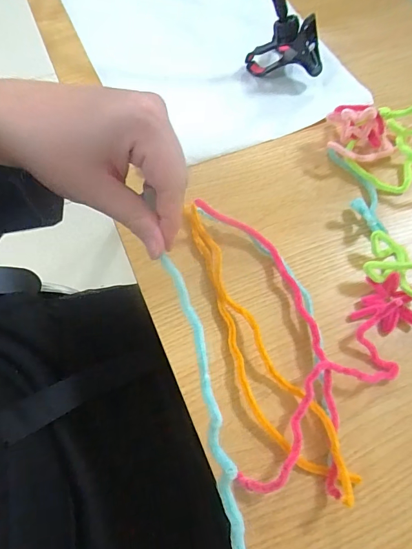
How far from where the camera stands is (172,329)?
12.64 inches

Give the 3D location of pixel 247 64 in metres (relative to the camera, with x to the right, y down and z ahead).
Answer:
(0.050, -0.250, 0.449)

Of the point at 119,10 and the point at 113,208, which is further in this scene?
the point at 119,10

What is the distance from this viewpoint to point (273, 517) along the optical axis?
0.875 feet

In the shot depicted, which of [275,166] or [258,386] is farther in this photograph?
[275,166]

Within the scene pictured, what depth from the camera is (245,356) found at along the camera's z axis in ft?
1.026

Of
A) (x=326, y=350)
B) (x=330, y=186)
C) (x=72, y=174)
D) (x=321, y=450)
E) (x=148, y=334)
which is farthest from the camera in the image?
(x=148, y=334)

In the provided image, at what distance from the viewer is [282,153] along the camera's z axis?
405mm

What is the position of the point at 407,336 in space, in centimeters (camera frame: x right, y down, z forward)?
(17.5, 5.4, 32.6)

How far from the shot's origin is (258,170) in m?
0.394

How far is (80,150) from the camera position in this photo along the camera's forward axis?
0.209 m

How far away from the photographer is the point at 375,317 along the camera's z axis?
0.316 m

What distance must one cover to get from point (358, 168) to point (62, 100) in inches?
11.61

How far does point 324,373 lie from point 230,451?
3.65 inches

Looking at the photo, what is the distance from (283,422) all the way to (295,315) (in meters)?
0.089

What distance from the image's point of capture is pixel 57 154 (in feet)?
0.717

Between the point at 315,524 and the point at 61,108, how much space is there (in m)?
0.319

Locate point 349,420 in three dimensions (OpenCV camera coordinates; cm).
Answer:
(11.3, 11.5, 29.7)

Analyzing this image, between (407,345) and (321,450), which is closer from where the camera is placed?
(321,450)

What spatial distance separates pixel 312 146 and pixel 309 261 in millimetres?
141

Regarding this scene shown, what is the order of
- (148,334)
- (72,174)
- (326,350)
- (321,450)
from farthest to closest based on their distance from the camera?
1. (148,334)
2. (326,350)
3. (321,450)
4. (72,174)

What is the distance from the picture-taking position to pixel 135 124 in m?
0.199

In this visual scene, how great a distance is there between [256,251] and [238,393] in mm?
130
